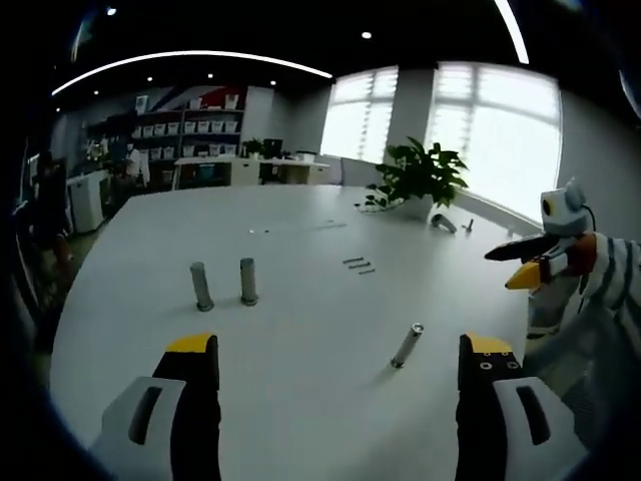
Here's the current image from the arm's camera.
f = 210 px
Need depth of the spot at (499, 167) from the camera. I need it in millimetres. 1734 millimetres
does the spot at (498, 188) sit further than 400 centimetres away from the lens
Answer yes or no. No
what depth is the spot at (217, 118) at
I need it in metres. 3.676 metres
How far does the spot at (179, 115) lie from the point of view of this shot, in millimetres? 3078 millimetres
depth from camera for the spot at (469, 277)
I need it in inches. 18.2 inches
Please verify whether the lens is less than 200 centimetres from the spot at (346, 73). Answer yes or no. No
